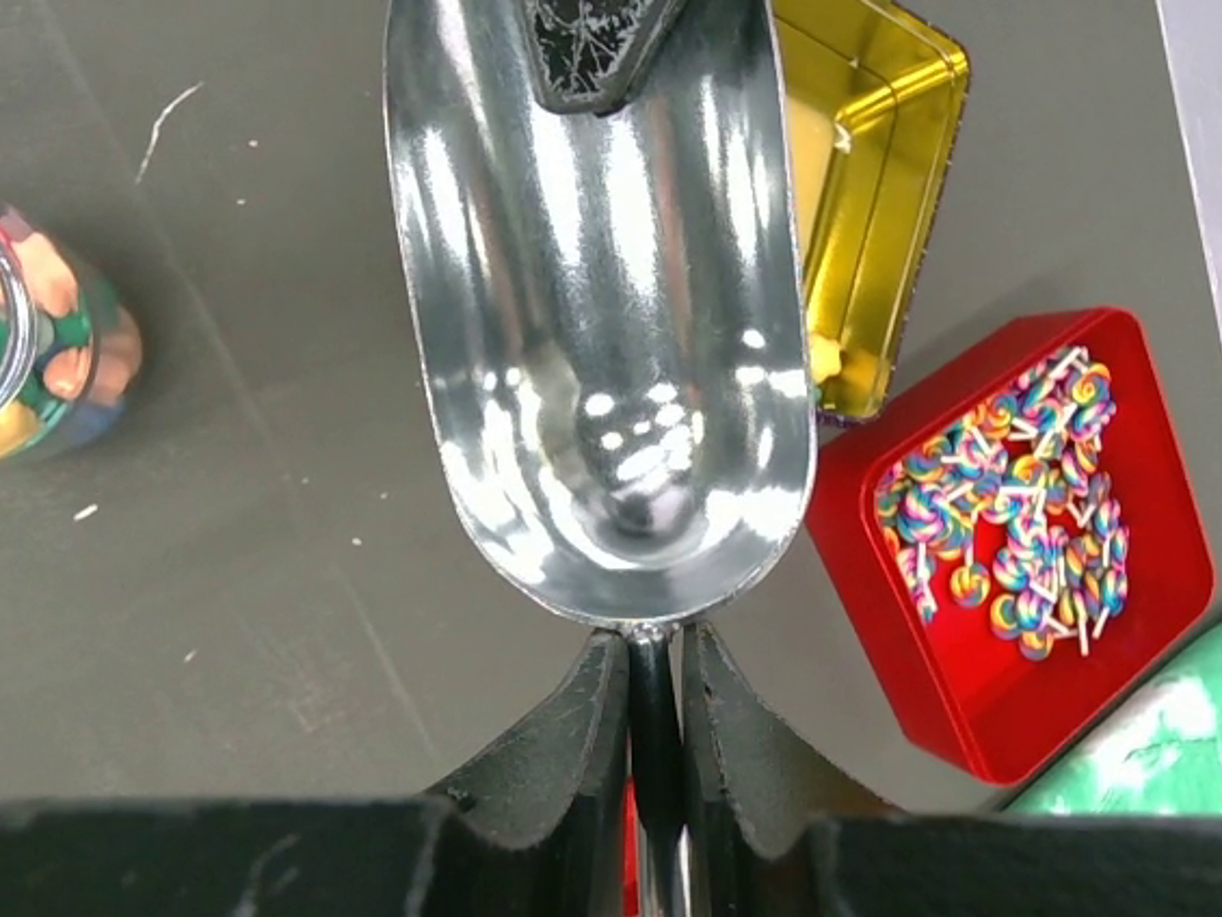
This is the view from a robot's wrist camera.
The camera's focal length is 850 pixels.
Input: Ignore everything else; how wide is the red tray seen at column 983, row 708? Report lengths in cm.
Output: 19.7
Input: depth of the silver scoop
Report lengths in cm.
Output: 13.0
